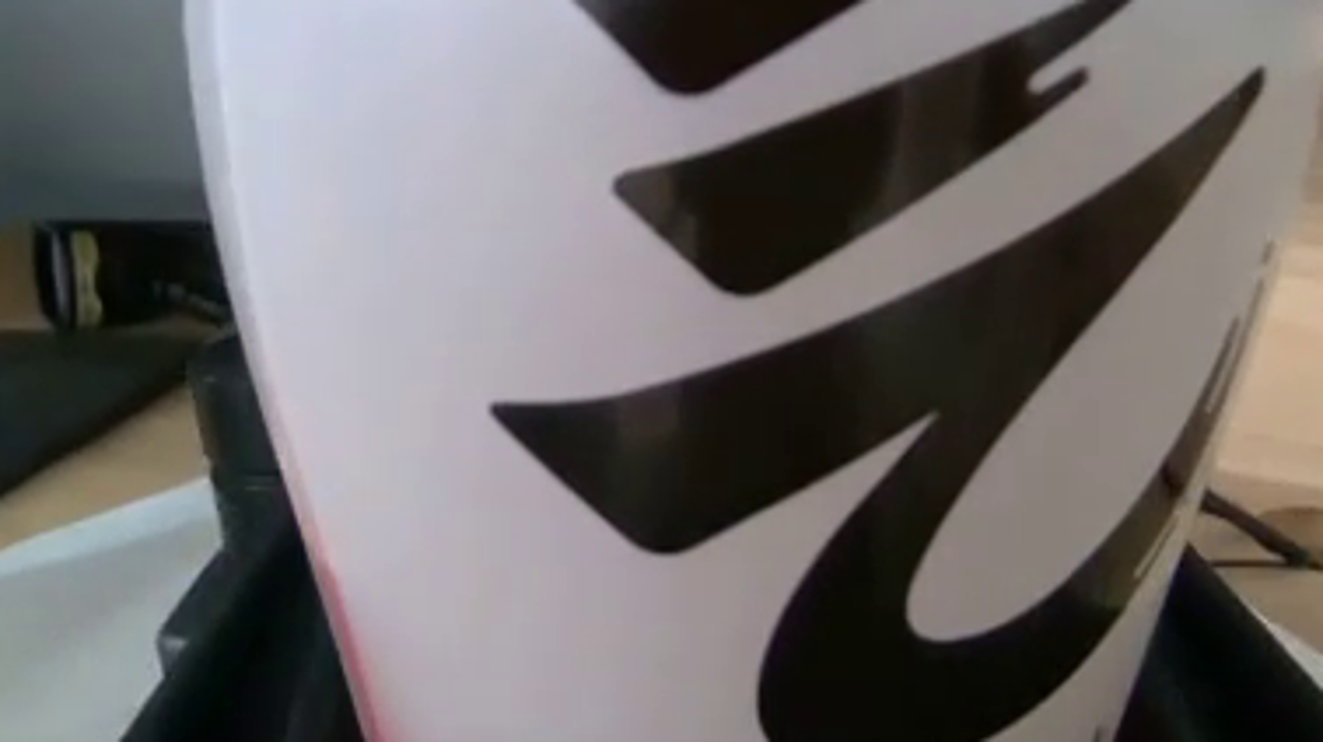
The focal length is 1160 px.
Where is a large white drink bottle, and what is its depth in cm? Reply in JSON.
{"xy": [757, 148], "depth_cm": 5.2}
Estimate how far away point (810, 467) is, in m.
0.060
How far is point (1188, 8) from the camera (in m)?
0.053
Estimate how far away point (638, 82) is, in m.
0.051
